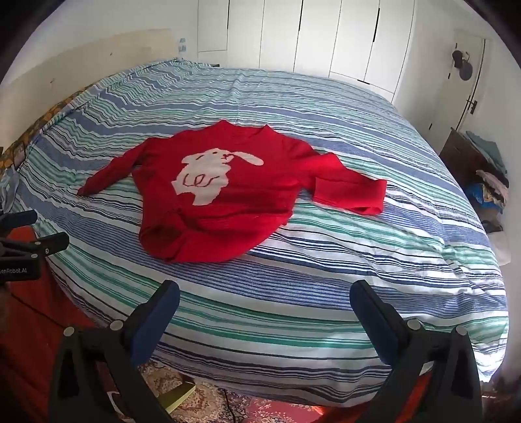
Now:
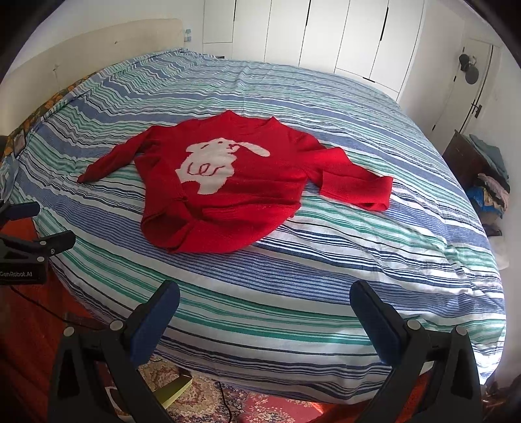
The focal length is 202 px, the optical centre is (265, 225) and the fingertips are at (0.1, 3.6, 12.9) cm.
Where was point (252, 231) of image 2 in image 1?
[246, 240]
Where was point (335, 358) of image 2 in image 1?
[328, 362]
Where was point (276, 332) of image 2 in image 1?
[268, 338]
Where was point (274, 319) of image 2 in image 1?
[267, 325]
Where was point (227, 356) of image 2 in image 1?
[223, 361]
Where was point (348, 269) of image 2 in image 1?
[342, 275]
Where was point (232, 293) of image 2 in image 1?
[226, 300]
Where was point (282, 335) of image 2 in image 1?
[274, 341]
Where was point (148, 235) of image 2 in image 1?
[146, 246]
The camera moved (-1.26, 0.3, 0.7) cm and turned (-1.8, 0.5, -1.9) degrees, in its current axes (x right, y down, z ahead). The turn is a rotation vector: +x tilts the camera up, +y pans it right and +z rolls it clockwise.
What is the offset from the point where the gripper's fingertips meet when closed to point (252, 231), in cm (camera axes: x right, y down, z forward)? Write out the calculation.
In image 1: (246, 240)
Lens distortion: small
Corrected for the turn = (246, 240) rotated by (1.8, -0.5, 1.9) degrees = (244, 233)
Shift in x = 244 - 252 = -8 px, too small to triangulate
Estimated depth ≈ 26.4 cm
Right of the camera = (x - centre x) · depth / focal length = (252 - 265) · 26.4 / 202 = -1.7 cm
Down from the camera = (y - centre y) · depth / focal length = (231 - 225) · 26.4 / 202 = 0.8 cm
Offset = (right, down, depth) - fingertips = (-1.7, 0.8, 26.4) - (0.1, 3.6, 12.9) = (-1.8, -2.8, 13.5) cm
If I closed now, would that point be between the fingertips? no
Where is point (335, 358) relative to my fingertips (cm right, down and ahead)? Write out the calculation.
In image 1: (328, 362)
Lens distortion: too large to triangulate
Estimated depth ≈ 17.1 cm
Right of the camera ≈ 7.4 cm
Down from the camera ≈ 14.1 cm
Offset = (right, down, depth) - fingertips = (7.4, 14.1, 17.1) - (0.1, 3.6, 12.9) = (7.3, 10.5, 4.2) cm
If I closed now, would that point be between the fingertips? no
